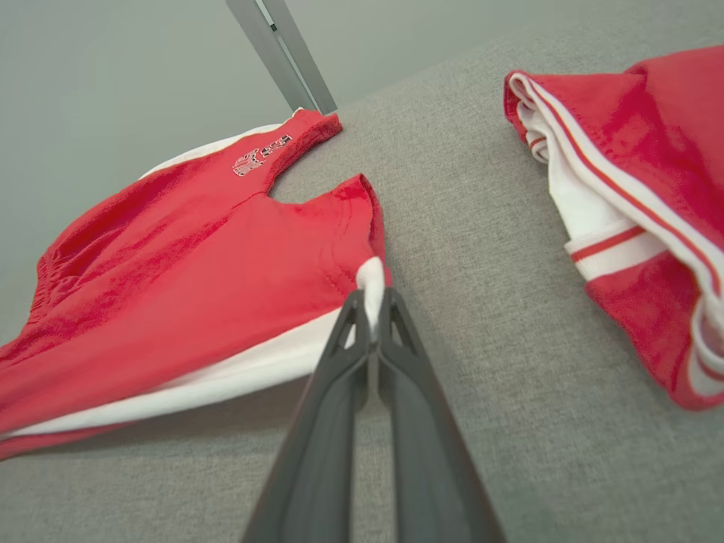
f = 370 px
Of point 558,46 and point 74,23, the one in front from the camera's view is point 558,46.
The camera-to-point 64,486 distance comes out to 7.7 in.
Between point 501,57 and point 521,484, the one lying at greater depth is point 501,57.
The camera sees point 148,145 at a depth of 27.5 in.
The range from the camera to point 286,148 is 11.7 in.
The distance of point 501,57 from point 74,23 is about 25.2 in.
